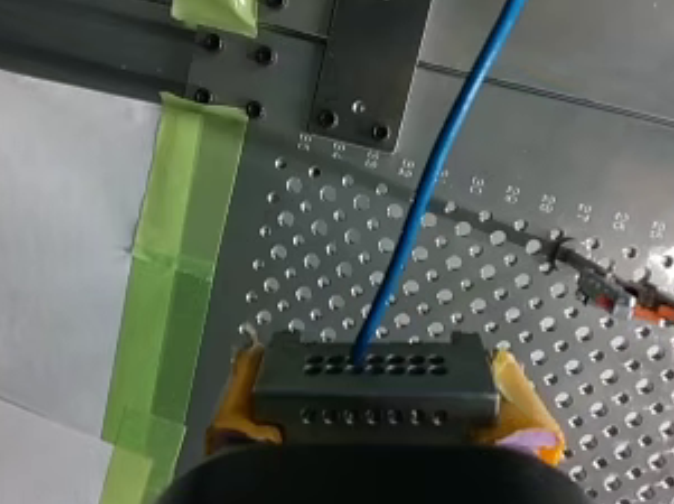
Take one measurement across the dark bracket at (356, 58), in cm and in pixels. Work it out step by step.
Actual size ~ 4.8 cm
Opposite edges: (326, 52), (412, 71)
Size in the image = sqrt((412 - 326)**2 + (71 - 52)**2) = 88 px
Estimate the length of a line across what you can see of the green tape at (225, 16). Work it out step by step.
Actual size ~ 4.7 cm
Opposite edges: (173, 13), (256, 13)
Size in the image = 256 - 173 = 83 px
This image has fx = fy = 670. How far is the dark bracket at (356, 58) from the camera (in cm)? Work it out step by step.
Depth = focal length * actual size / size in the image = 670 * 4.8 / 88 = 36.5 cm
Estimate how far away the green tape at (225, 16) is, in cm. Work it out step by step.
Depth = focal length * actual size / size in the image = 670 * 4.7 / 83 = 37.9 cm
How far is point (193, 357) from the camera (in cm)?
40.9
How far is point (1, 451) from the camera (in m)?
0.436
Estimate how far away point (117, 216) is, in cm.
40.2
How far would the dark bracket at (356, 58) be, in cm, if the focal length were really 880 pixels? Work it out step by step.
Depth = focal length * actual size / size in the image = 880 * 4.8 / 88 = 48.0 cm
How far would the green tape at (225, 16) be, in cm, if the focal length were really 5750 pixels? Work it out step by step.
Depth = focal length * actual size / size in the image = 5750 * 4.7 / 83 = 325.6 cm
